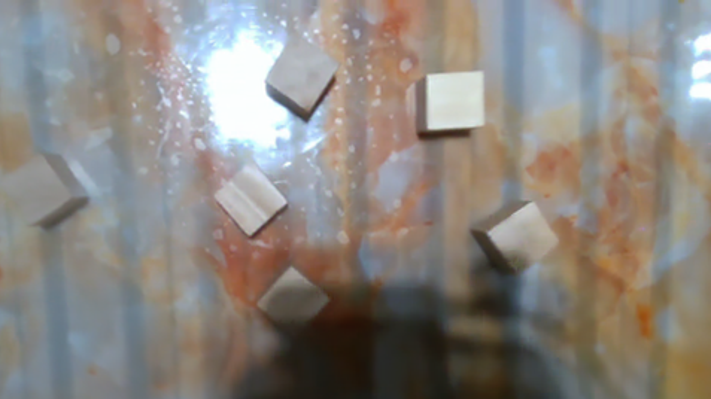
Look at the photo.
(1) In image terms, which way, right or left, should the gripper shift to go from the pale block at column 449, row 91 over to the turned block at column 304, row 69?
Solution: Left
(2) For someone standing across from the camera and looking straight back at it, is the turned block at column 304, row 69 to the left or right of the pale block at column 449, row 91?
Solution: Right
